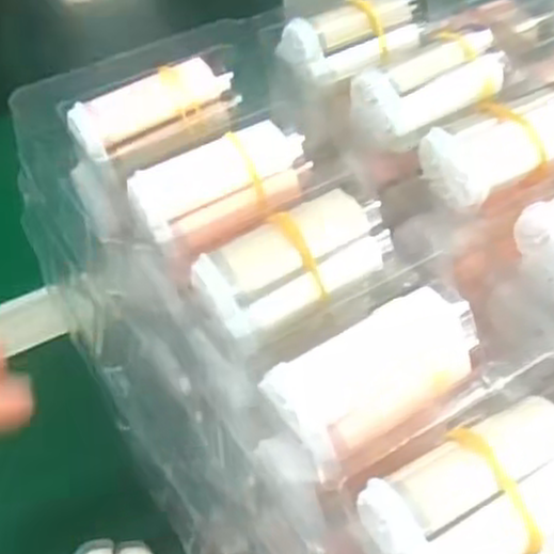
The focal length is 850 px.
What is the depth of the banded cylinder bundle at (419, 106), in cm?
36.0
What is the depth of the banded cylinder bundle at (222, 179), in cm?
32.3
